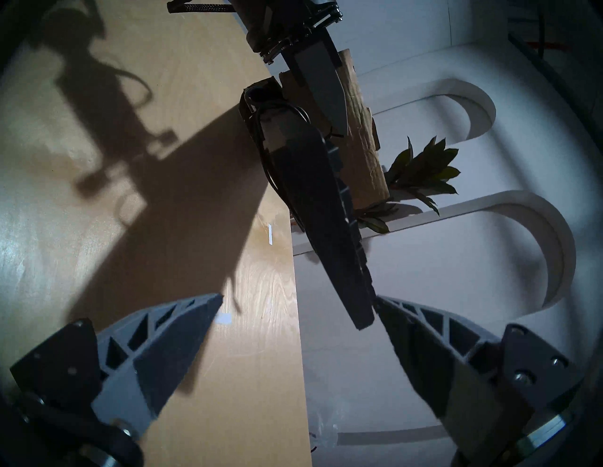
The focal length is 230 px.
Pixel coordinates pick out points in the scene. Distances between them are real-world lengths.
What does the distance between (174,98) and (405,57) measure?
2.68 meters

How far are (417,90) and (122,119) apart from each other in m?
2.53

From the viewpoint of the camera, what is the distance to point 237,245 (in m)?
0.35

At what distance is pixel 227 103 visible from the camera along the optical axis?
0.44 meters

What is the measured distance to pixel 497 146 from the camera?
143.5 centimetres

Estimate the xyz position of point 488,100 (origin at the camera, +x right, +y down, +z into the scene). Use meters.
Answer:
(1.624, -1.120, 1.607)

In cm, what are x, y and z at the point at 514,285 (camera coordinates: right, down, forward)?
(141.2, 34.7, 126.2)

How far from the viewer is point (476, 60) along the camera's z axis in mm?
1744

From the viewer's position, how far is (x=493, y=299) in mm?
1293

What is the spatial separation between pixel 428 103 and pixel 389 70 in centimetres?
54.2

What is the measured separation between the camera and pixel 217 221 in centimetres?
32.5

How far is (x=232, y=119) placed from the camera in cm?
44.3

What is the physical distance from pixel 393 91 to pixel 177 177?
2391mm

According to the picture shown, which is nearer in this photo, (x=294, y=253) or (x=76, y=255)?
(x=76, y=255)

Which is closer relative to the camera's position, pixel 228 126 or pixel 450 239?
pixel 228 126

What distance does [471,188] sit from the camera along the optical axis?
142.5 cm

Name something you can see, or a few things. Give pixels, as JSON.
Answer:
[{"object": "keyboard", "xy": [326, 228]}]
